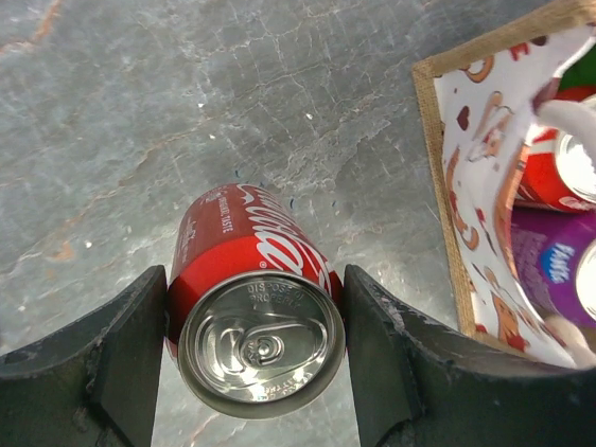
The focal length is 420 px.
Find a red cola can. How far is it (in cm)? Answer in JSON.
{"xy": [255, 329], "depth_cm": 12.7}
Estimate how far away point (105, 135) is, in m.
0.302
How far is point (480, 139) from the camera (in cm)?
22.6
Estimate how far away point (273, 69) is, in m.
0.301
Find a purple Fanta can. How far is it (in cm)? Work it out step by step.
Pixel: (551, 243)
Edges: (553, 212), (553, 311)
Size in pixels = 311 - 212 = 99 px
Physical size ≈ 5.5 cm
Distance from the camera = focal length × physical size / size in pixels = 420 × 5.5 / 99 = 23.3 cm
